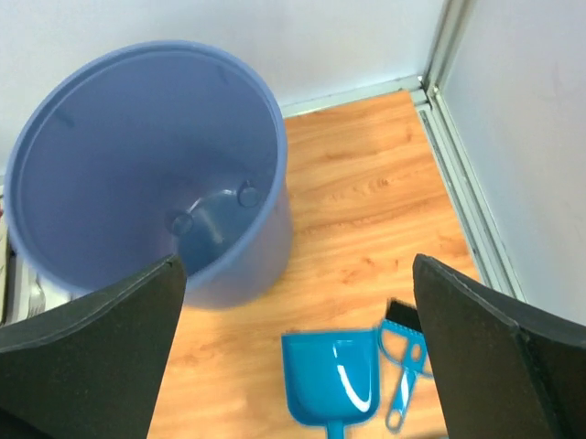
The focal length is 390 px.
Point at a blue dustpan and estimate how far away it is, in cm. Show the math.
Position in the image: (330, 358)
Opposite edges: (286, 387), (379, 382)
Apparent size = √((379 - 286)² + (387 - 382)²) = 93 px
Physical size ≈ 12.0 cm
Depth = focal length × physical size / apparent size = 390 × 12.0 / 93 = 50.3 cm
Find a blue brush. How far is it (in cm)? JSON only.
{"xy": [401, 324], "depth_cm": 51.9}
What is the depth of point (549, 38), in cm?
38.0
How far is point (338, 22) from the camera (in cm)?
52.4
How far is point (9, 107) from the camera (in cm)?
53.8
